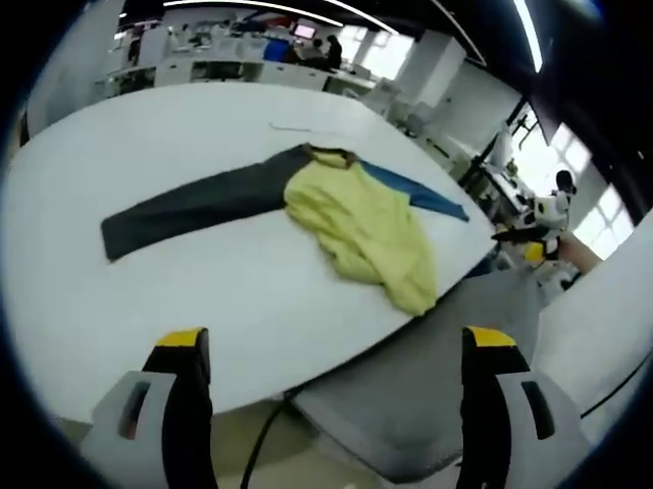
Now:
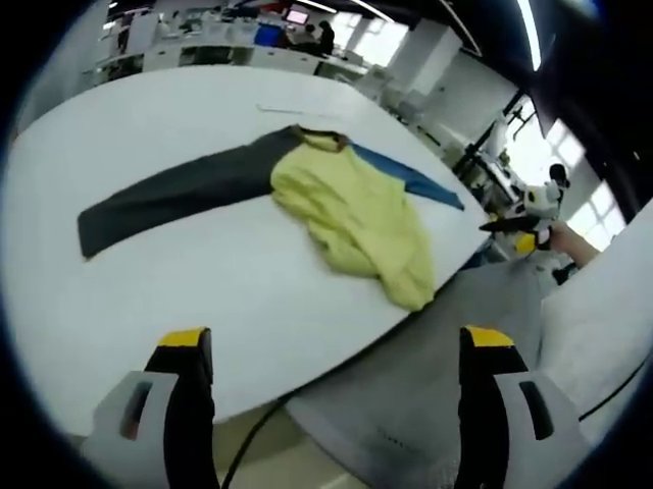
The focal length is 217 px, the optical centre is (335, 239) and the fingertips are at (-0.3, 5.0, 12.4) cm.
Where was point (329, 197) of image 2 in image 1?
[338, 211]
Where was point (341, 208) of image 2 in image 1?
[349, 221]
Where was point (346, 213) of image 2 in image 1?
[354, 226]
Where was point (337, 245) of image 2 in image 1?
[345, 255]
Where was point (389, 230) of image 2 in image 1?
[394, 242]
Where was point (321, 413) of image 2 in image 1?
[329, 407]
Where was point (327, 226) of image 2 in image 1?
[335, 238]
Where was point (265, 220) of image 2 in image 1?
[278, 232]
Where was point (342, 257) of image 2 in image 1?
[349, 266]
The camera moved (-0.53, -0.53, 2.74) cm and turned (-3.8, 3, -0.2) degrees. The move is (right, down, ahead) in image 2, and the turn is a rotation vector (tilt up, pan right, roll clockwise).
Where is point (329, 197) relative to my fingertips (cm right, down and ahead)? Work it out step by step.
Same point in image 1: (338, 211)
Lens distortion: small
Corrected for the turn = (338, 211) rotated by (3.8, -3, 0.2) degrees = (327, 196)
Disparity in x = 327 − 329 = -2 px, too small to triangulate
Estimated depth ≈ 34.3 cm
Right of the camera ≈ -1.0 cm
Down from the camera ≈ -6.8 cm
Offset = (right, down, depth) − fingertips = (-1.0, -6.8, 34.3) − (-0.3, 5.0, 12.4) = (-0.7, -11.8, 21.9) cm
If I closed now, would that point be between the fingertips? no
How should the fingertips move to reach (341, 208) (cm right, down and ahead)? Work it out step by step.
Same point in image 1: (349, 221)
Lens distortion: small
Corrected for the turn = (349, 221) rotated by (3.8, -3, 0.2) degrees = (338, 206)
Disparity in x = 338 − 341 = -3 px, too small to triangulate
Estimated depth ≈ 33.6 cm
Right of the camera = (x − centre x) × depth / focal length = (341 − 335) × 33.6 / 217 = 0.9 cm
Down from the camera = (y − centre y) × depth / focal length = (208 − 239) × 33.6 / 217 = -4.8 cm
Offset = (right, down, depth) − fingertips = (0.9, -4.8, 33.6) − (-0.3, 5.0, 12.4) = (1.2, -9.8, 21.2) cm
If I closed now, would that point be between the fingertips? no
